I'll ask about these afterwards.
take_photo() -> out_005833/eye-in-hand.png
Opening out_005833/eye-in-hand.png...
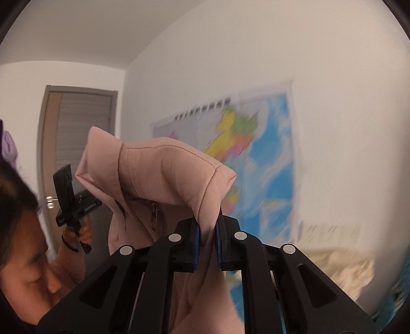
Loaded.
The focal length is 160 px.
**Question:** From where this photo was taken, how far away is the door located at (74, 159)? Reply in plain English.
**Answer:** Roughly 49.4 inches.

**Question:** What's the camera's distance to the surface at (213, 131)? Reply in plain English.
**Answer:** The depth is 30.0 inches.

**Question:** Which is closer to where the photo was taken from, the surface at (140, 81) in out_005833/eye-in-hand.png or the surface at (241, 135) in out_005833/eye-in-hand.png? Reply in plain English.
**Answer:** The surface at (241, 135) in out_005833/eye-in-hand.png is nearer.

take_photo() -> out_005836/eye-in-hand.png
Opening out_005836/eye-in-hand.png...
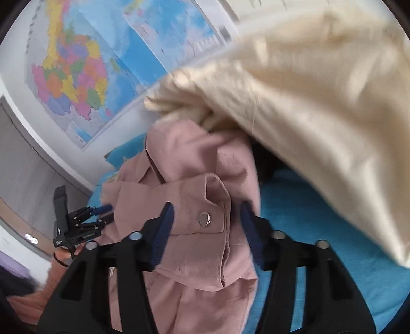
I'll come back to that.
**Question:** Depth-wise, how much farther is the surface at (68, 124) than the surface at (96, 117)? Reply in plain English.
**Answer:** About 3.7 inches.

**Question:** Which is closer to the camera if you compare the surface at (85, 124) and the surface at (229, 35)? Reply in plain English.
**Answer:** The nearer one is the surface at (229, 35).

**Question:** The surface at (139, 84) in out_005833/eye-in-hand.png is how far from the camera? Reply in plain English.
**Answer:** I'd estimate 50.6 inches.

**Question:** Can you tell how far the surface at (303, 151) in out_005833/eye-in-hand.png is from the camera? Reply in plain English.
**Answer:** 19.7 inches.

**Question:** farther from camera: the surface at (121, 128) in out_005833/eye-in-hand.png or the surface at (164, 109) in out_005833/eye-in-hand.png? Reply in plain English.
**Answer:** It would be the surface at (121, 128) in out_005833/eye-in-hand.png.

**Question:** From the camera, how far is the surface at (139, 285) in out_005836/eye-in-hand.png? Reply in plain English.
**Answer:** 1.7 inches.

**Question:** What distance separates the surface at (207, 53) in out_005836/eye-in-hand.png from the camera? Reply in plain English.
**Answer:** 10.1 inches or so.

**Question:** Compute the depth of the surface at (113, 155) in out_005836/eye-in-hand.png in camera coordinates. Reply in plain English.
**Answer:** Somewhere near 25.5 inches.

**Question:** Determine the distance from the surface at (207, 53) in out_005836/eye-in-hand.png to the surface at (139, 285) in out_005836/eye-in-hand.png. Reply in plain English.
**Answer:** About 13.6 inches, straight-line.

